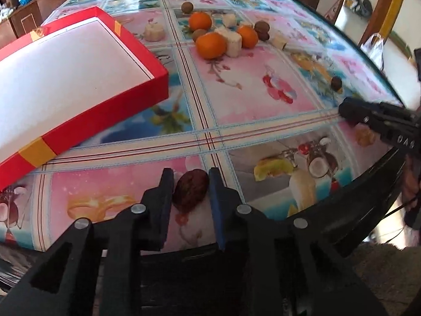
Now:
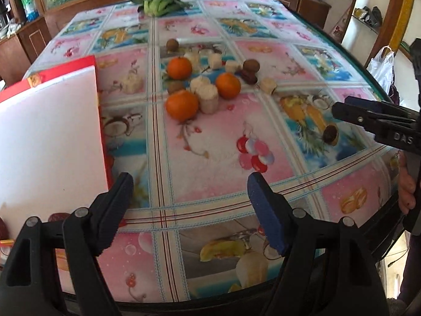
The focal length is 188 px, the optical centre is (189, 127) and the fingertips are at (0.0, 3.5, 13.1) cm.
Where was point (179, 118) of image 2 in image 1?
[208, 58]
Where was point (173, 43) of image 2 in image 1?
[189, 5]
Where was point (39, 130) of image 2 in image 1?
[51, 72]
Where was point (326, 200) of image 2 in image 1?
[344, 132]
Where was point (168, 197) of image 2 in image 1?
[211, 120]
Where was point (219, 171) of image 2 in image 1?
[254, 99]
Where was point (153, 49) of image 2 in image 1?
[168, 11]
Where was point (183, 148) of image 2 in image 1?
[216, 80]
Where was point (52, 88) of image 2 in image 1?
[61, 36]
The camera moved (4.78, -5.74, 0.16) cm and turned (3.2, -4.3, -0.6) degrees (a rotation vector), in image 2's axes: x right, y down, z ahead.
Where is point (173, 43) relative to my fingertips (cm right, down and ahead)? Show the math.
Same point in image 1: (189, 5)
Lens distortion: significant, but it mostly cancels in the depth
With the camera's turn undone = (189, 5) rotated by (-3.2, 4.3, 0.6) degrees = (204, 19)
Disparity in x = 204 - 173 = 31 px
Pixels from centre = 204 - 189 = 15 px
Depth = (focal length * move right - pixels from centre * move ahead) / disparity = (188 * 4.78 - 15 * 0.16) / 31 = (898.64 - 2.4) / 31 = 896.24 / 31 = 28.9 cm
Right of the camera ~ -2.6 cm
Down from the camera ~ -14.0 cm
From the fingertips = (right, down, depth) - fingertips = (-2.6, -14.0, 28.9) - (0.0, 3.5, 13.1) = (-2.6, -17.5, 15.8) cm
Between the fingers? no
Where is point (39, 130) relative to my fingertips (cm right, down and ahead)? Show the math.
Same point in image 1: (51, 72)
Lens distortion: too large to triangulate
Depth by eye ~ 18.7 cm
Right of the camera ~ -19.6 cm
Down from the camera ~ 0.4 cm
From the fingertips = (right, down, depth) - fingertips = (-19.6, 0.4, 18.7) - (0.0, 3.5, 13.1) = (-19.6, -3.1, 5.6) cm
Between the fingers? no
